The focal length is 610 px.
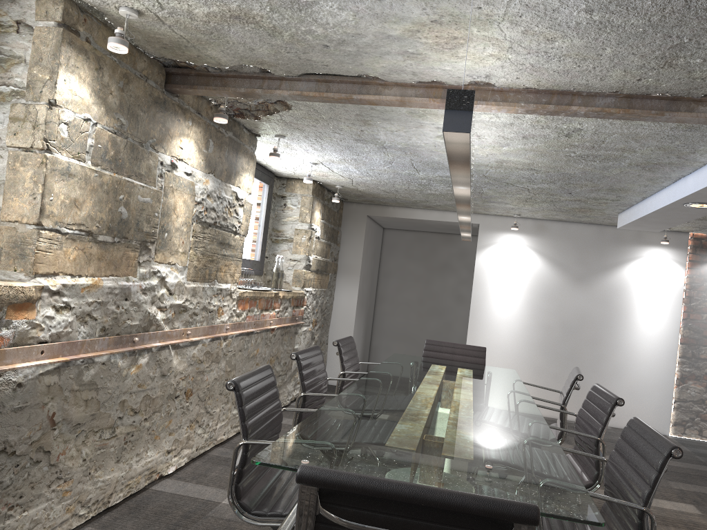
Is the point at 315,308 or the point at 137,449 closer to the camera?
the point at 137,449

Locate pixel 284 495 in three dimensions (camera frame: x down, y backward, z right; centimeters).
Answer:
(82, -219, -25)

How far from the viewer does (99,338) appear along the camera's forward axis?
8.63 feet

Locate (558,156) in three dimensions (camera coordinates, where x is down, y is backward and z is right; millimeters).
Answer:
(-684, -3849, 1291)

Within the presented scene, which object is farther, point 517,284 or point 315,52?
point 517,284

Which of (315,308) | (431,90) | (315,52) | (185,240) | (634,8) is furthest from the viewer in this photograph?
(315,308)

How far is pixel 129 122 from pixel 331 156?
6.98 ft

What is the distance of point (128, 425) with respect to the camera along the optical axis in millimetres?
2984

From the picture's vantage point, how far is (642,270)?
655 centimetres

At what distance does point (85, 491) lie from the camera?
2.68 meters

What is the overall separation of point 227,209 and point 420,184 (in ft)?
7.07

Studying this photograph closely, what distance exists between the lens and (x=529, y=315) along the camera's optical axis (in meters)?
6.75

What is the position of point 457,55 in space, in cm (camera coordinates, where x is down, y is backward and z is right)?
(-83, -242, 41)

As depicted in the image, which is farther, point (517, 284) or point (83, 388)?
point (517, 284)

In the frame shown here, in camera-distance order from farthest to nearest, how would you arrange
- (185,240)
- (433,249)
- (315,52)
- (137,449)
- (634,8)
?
(433,249)
(185,240)
(137,449)
(315,52)
(634,8)

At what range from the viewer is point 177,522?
2875 mm

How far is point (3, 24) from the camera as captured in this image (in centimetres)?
231

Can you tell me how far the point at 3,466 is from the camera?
2.20 meters

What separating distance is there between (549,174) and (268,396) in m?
2.91

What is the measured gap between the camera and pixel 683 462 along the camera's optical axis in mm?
5294

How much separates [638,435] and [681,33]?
4.46 feet

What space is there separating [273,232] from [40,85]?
368cm

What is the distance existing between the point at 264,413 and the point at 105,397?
2.96ft
